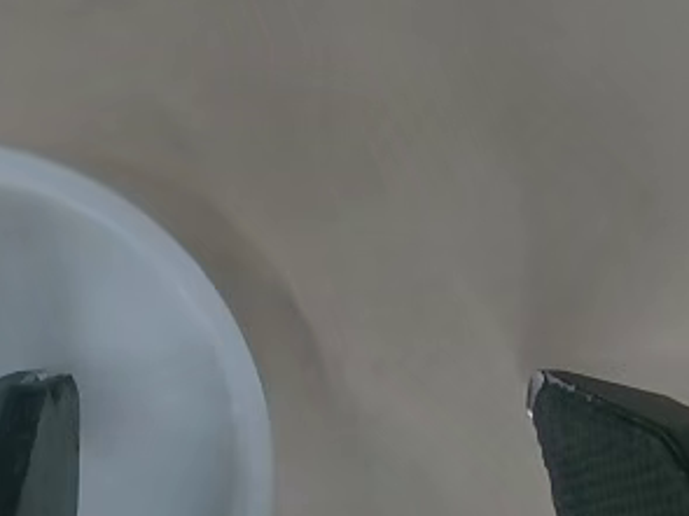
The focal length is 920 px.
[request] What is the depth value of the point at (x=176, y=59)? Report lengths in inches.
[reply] Roughly 4.1 in
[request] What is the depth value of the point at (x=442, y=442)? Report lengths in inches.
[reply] Roughly 4.4 in
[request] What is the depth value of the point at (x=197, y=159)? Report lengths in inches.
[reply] Roughly 4.1 in
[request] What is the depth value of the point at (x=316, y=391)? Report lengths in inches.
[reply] Roughly 4.2 in
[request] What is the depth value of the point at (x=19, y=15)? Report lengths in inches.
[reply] Roughly 3.9 in
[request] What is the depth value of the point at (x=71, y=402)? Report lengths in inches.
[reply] Roughly 3.7 in
